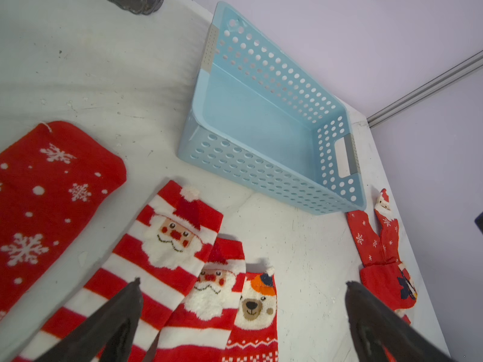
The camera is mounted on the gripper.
to reach the striped sock @ (x=195, y=332) the gripper should move how much each direction in its frame
4.8 centimeters to the left, 11.6 centimeters down and 4.5 centimeters forward
Give the end-effector-frame move to the snowflake sock @ (x=32, y=199), all three parts.
17.0 centimeters to the left, 0.1 centimeters up and 7.5 centimeters forward
Does the end effector have to travel left to line up with the blue basket @ (x=267, y=131)? Return a boolean.
false
